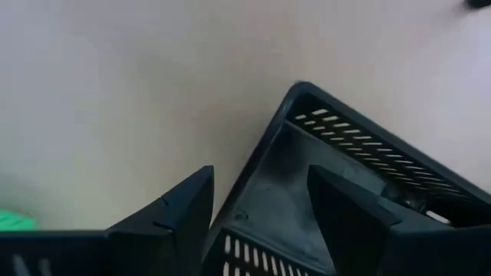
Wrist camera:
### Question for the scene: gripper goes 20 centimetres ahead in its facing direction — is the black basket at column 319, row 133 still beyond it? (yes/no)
No.

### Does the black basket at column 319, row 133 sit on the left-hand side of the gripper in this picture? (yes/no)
No.

